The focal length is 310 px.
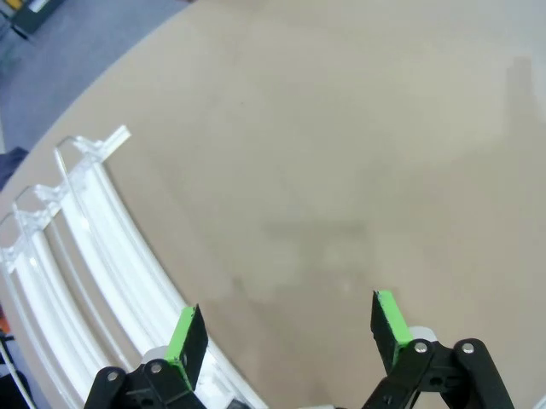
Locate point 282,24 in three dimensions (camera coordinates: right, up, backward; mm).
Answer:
(4, 204, -276)

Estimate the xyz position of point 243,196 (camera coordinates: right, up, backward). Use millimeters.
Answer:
(-30, 20, -258)

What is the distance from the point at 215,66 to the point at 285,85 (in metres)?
0.077

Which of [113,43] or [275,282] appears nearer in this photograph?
[275,282]

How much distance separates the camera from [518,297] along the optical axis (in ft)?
0.707

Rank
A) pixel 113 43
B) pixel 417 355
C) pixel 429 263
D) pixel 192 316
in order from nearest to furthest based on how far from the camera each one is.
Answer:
1. pixel 417 355
2. pixel 192 316
3. pixel 429 263
4. pixel 113 43

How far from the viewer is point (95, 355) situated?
0.255m

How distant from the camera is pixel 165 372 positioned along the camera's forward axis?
0.088 m

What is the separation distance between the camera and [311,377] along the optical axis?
23.3 centimetres

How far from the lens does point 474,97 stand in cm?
24.1

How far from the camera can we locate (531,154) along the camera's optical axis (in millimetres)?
227

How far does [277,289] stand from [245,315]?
3.5 centimetres

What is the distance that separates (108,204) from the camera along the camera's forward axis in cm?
27.1

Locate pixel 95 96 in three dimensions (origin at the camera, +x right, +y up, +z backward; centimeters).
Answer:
(-21.6, 14.5, -29.7)

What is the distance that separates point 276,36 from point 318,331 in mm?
281

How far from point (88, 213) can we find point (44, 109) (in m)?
1.460

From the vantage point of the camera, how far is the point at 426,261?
0.763 ft

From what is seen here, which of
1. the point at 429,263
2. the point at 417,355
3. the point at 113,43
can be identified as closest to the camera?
the point at 417,355

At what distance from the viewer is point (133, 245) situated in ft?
0.861

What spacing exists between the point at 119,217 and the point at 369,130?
24.3cm

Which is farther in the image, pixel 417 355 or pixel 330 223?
pixel 330 223

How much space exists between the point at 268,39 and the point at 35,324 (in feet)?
1.369

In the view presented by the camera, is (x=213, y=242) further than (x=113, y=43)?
No
